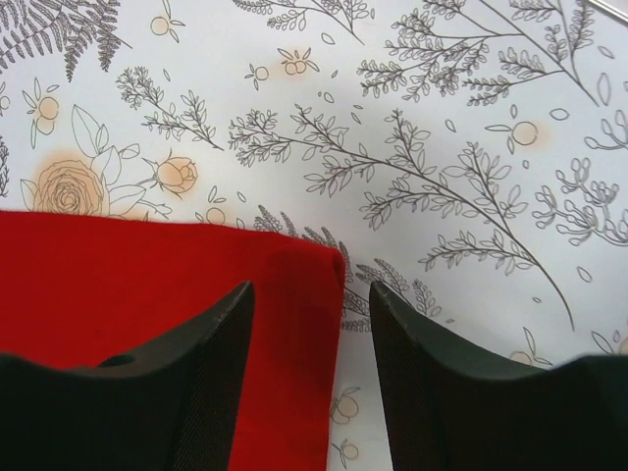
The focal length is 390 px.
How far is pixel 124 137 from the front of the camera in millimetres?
175

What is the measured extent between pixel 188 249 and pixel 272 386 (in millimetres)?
71

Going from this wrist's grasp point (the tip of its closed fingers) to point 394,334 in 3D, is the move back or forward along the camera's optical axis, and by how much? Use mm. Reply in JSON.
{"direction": "back", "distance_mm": 49}

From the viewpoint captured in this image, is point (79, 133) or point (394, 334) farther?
point (79, 133)

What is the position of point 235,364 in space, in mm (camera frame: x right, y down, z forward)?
(-23, 36, 111)

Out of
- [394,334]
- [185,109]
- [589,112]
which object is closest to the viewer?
[394,334]

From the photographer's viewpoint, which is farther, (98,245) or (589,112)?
(98,245)

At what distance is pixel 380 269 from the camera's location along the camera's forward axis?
0.525 feet

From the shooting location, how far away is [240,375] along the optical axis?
12.1 centimetres

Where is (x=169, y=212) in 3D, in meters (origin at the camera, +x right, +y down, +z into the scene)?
(-0.066, -0.012, 0.174)

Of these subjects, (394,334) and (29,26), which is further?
(29,26)

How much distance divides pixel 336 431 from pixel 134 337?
0.335 ft

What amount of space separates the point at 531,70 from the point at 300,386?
0.158 m

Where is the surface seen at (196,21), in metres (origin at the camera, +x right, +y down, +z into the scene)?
(-0.051, -0.095, 0.165)

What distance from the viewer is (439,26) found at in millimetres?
149

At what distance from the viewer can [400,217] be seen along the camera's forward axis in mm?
157

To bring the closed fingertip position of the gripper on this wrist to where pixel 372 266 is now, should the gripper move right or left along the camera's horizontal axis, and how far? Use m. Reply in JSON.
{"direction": "right", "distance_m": 0.025}

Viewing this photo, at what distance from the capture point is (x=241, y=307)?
123 mm

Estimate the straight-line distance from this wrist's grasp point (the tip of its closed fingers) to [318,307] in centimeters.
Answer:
1.8

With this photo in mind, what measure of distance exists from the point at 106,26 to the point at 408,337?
0.609 feet

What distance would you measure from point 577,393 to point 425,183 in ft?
0.413

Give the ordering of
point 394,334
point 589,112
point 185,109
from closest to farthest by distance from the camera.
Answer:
point 394,334
point 589,112
point 185,109

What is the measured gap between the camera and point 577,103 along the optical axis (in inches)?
5.63

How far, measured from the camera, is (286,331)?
0.168 meters

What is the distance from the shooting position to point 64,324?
18.6cm

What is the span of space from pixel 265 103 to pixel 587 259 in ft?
0.467

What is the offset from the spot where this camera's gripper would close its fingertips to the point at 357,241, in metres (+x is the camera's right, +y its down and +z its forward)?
(0.019, -0.018, 0.011)
